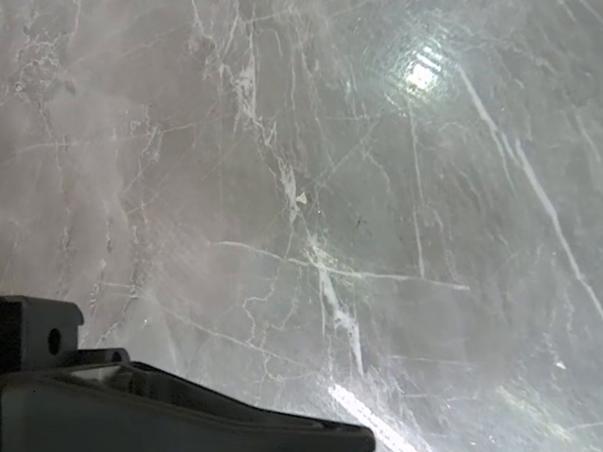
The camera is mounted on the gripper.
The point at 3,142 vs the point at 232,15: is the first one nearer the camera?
No

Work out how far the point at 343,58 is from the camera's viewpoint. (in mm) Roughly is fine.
288 mm

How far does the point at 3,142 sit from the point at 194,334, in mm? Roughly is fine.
215 mm

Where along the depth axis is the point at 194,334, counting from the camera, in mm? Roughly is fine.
325 mm

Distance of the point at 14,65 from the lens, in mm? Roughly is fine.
418 mm

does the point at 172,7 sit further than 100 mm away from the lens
Yes

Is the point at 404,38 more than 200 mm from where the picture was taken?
Yes

